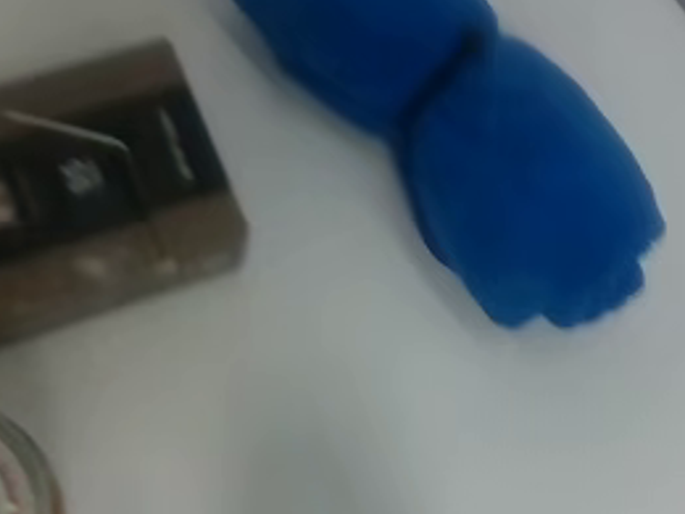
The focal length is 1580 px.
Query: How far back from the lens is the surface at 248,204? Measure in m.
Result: 0.527 m.
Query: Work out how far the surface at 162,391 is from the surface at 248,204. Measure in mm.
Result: 70 mm.
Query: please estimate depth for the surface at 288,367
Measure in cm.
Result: 51.0 cm.
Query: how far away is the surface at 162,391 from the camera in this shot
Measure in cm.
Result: 50.2 cm.
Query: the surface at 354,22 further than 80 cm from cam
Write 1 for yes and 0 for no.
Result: 0
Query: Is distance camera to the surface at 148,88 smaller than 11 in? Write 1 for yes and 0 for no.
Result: 0
